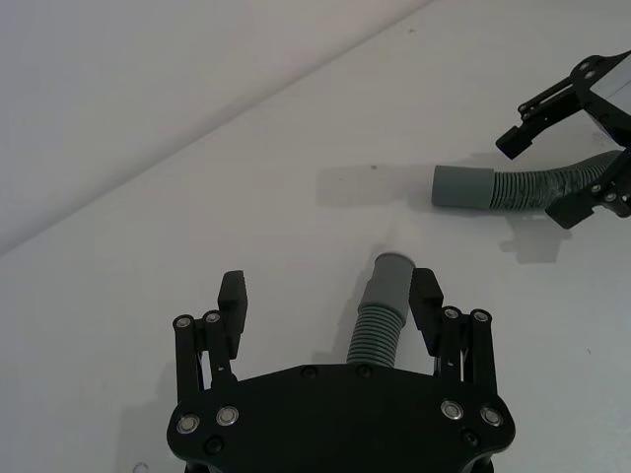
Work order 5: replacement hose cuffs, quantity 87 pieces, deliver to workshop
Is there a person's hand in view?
No, there is no hand in view.
What's the depth of the table @ (198, 197) in this frame?
roughly 31 cm
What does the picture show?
Two black grippers are positioned at grey-green ribbed hose ends on a white surface.
Quick one: the surface at (202, 222) nearer the lens than the surface at (386, 447)? (Y/N)
N
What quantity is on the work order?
87 pieces
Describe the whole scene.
A black gripper reaches in from the bottom over a plain white surface, with the end of a ribbed grey-green hose between its fingers. At the right, another black gripper is around a second piece of similar hose. A pale wall or edge runs diagonally across the upper left.
